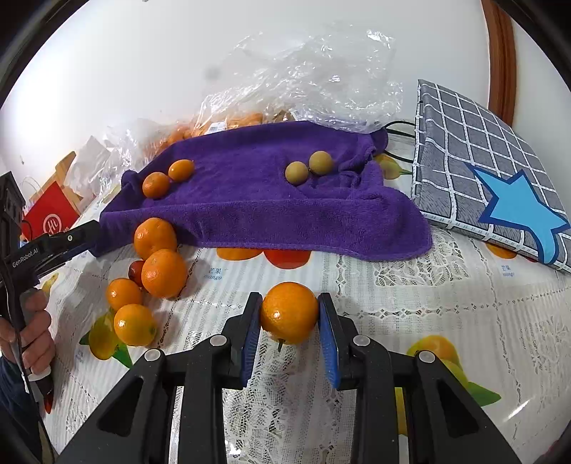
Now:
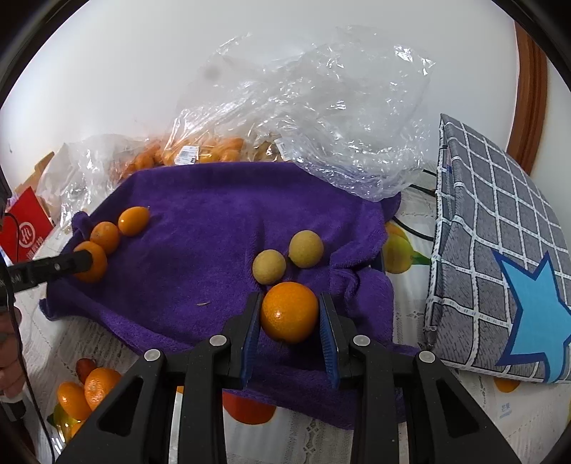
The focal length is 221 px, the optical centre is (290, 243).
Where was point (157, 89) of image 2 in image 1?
[180, 82]
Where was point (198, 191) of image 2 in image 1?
[232, 149]
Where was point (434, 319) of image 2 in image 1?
[417, 191]
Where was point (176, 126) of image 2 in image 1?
[203, 108]
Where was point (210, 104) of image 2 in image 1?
[231, 89]
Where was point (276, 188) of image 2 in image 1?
[294, 138]
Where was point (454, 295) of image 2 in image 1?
[430, 179]
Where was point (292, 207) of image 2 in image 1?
[308, 149]
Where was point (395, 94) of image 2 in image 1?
[372, 64]
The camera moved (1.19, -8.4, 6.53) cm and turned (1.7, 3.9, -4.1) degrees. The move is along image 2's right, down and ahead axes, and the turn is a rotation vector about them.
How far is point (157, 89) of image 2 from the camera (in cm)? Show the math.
Same point in image 1: (180, 82)
Lens distortion: too large to triangulate
Depth by eye: about 32.8 cm
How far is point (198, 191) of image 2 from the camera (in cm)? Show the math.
Same point in image 1: (232, 149)
Lens distortion: too large to triangulate
Depth by eye: about 25.9 cm
